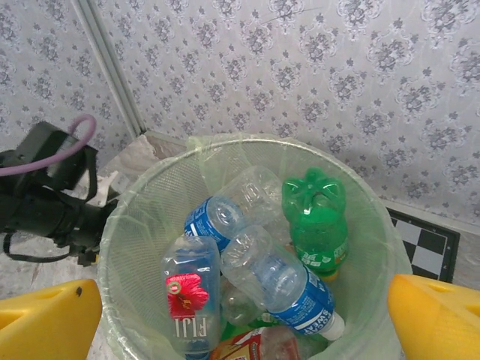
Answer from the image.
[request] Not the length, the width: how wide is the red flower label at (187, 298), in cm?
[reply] 3.8 cm wide.
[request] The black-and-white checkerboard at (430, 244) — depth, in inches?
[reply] About 19.6 in from the camera.
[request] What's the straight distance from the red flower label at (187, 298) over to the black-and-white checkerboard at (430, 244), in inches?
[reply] 17.0 in or so.
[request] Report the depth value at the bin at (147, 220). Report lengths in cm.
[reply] Maybe 33.0 cm.
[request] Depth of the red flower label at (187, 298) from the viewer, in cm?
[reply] The red flower label at (187, 298) sits about 28.7 cm away.
